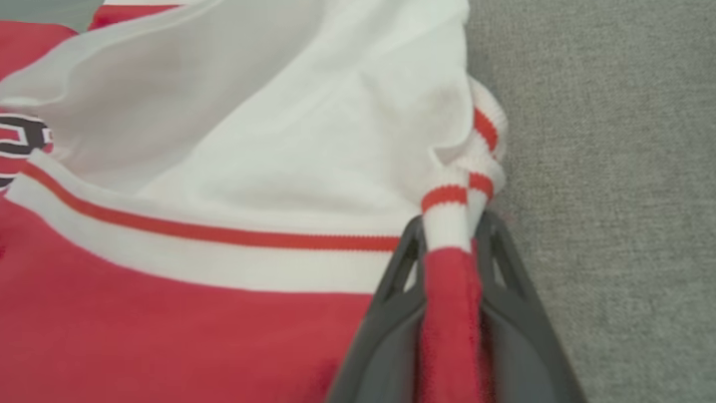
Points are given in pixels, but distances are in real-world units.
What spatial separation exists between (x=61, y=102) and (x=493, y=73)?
0.13 metres

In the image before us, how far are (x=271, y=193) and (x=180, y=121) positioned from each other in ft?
0.15

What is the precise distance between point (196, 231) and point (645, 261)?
0.11 metres

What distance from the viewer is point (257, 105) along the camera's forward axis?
146 mm

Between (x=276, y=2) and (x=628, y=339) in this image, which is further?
(x=276, y=2)

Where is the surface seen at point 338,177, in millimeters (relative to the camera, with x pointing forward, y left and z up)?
(124, 4, 6)

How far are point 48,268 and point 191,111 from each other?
0.190 feet

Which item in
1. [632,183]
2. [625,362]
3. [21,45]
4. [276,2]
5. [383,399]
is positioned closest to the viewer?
[383,399]

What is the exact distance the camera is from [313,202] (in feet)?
0.41

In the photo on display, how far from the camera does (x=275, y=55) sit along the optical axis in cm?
15.0

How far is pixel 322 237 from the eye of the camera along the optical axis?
0.12 metres

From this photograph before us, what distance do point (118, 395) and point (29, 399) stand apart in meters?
0.03

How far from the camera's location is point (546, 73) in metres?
0.16

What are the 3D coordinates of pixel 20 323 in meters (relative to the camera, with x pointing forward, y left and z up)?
(0.141, 0.087, -0.032)

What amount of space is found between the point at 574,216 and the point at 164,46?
0.12 metres

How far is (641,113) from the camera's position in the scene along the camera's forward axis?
0.440 ft

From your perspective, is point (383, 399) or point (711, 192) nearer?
point (383, 399)

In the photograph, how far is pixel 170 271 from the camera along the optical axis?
13.6 centimetres

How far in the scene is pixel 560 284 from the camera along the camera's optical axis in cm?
11.2

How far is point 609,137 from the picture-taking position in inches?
5.21

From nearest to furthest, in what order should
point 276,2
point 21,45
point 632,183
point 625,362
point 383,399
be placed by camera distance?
point 383,399, point 625,362, point 632,183, point 276,2, point 21,45

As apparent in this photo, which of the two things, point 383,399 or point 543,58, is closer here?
point 383,399

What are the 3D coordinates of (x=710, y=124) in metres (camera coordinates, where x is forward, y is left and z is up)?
(0.124, -0.099, 0.022)
